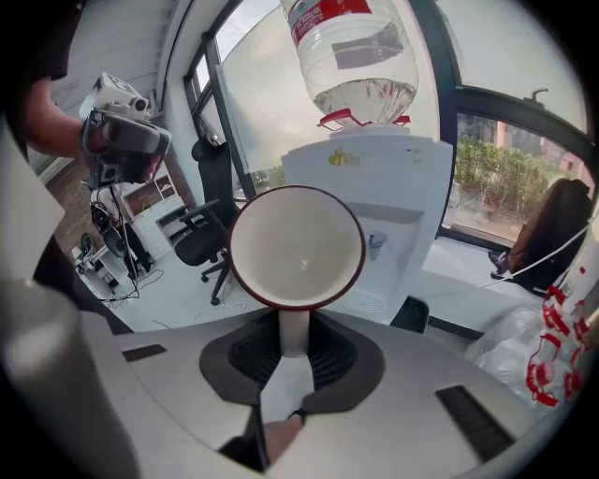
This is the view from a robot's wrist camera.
From where this photo was taken, how far away is point [229, 184]?
1. 2553 mm 2. 1523 mm 3. 908 mm 4. 541 mm
3.
Seen from the camera, which is farther off, the cup at pixel [297, 247] or point [239, 149]?
1. point [239, 149] 2. the cup at pixel [297, 247]
1.
How much farther than point [406, 224] is point [370, 315] from the camera?
1. 36 mm 2. 17 mm 3. 163 mm 4. 77 mm
3.
If you stretched a string from the cup at pixel [297, 247] straight to point [239, 149], how long would it be?
1. 5867 mm 2. 1695 mm 3. 3153 mm 4. 911 mm
2.
Is point [180, 211] or point [302, 172] the nearer one?
1. point [180, 211] 2. point [302, 172]
2.
